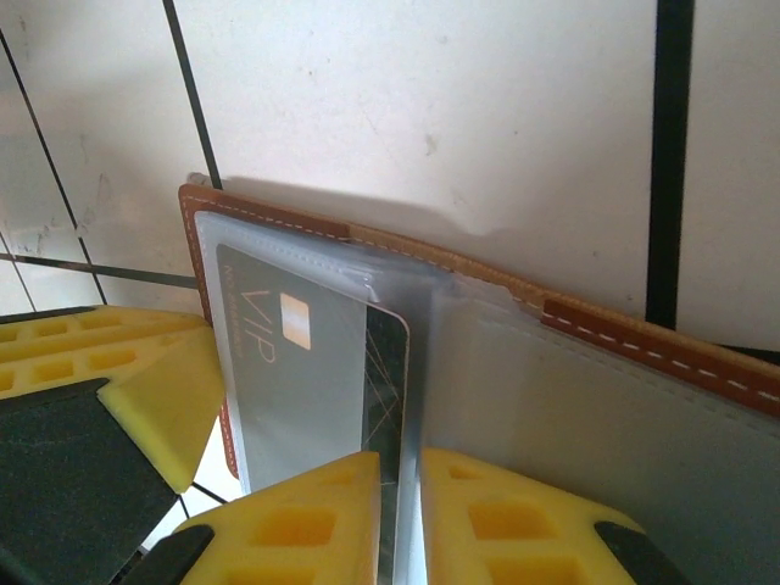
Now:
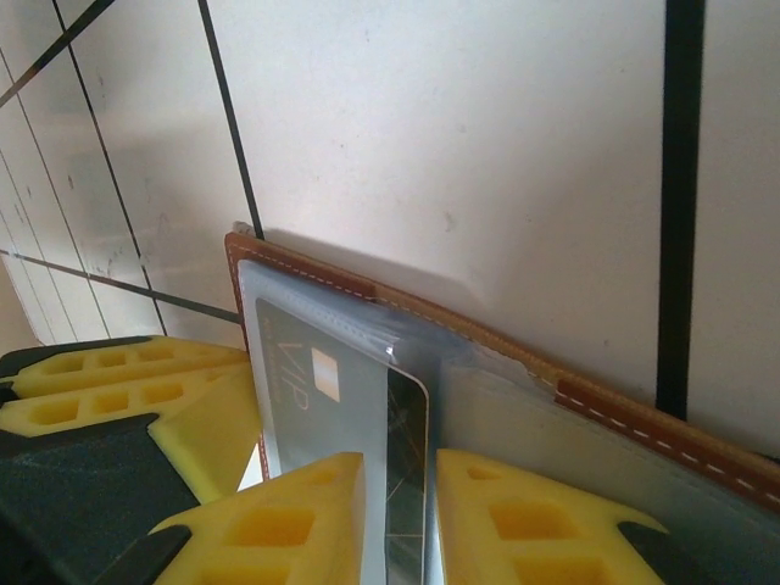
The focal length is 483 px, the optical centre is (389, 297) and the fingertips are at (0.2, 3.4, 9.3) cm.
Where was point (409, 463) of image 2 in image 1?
[387, 406]
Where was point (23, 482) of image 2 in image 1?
out of view
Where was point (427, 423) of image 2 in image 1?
[406, 359]
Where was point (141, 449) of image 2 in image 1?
[91, 416]
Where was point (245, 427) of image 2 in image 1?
[206, 392]
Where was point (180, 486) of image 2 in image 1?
[137, 457]
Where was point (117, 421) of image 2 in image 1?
[61, 387]
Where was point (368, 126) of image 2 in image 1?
[340, 47]
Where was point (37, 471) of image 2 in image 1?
out of view
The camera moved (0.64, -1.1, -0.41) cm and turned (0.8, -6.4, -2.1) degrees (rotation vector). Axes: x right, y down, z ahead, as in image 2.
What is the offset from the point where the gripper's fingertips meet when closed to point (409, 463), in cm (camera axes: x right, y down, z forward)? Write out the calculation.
Same point in image 1: (387, 406)
Lens distortion: small
Corrected for the turn = (387, 406) rotated by (-0.8, 6.4, 2.1) degrees = (437, 415)
Shift in y = 415 - 463 = -48 px
Pixels from centre = 415 - 297 = 118 px
Depth = (focal length * move down - pixels from centre * move ahead) / shift = (483 * (-1.1) - 118 * (-0.41)) / (-48) = (-531.3 - (-48.38)) / (-48) = -482.92 / (-48) = 10.1 cm
Right of the camera = (x - centre x) * depth / focal length = (409 - 389) * 10.1 / 483 = 0.4 cm
Down from the camera = (y - centre y) * depth / focal length = (463 - 297) * 10.1 / 483 = 3.5 cm
From the fingertips = (right, down, depth) - fingertips = (0.4, 3.5, 10.1) - (0.2, 3.4, 9.3) = (0.2, 0.1, 0.8) cm
If I closed now, would that point be between the fingertips? maybe
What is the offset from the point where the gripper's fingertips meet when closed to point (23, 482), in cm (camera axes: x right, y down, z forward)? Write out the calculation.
Same point in image 1: out of view, so can't triangulate
Estimated depth ~ 9.9 cm
Right of the camera = (x - centre x) * depth / focal length = (23 - 389) * 9.9 / 483 = -7.5 cm
Down from the camera = (y - centre y) * depth / focal length = (482 - 297) * 9.9 / 483 = 3.8 cm
From the fingertips = (right, down, depth) - fingertips = (-7.5, 3.8, 9.9) - (0.2, 3.4, 9.3) = (-7.7, 0.4, 0.6) cm
If I closed now, would that point be between the fingertips? no
